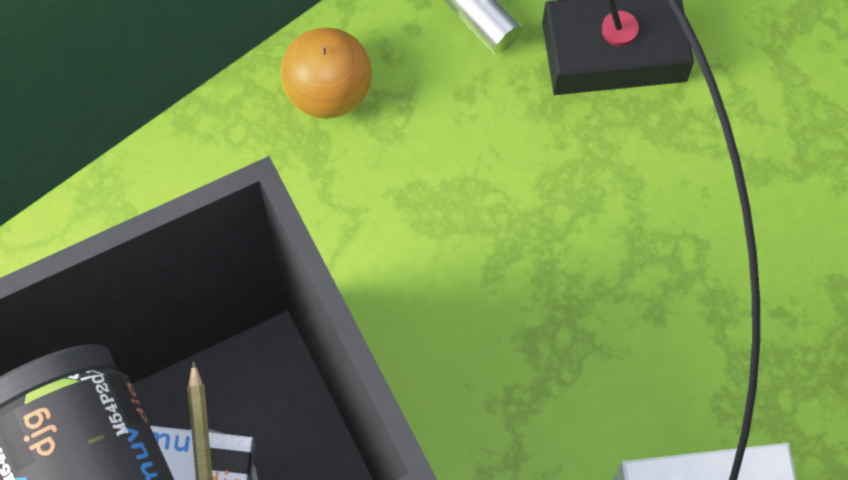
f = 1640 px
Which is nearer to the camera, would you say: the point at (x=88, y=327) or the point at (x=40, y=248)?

The point at (x=88, y=327)

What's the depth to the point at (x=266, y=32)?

Approx. 162.1 centimetres

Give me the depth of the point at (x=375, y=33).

Approx. 115.5 centimetres

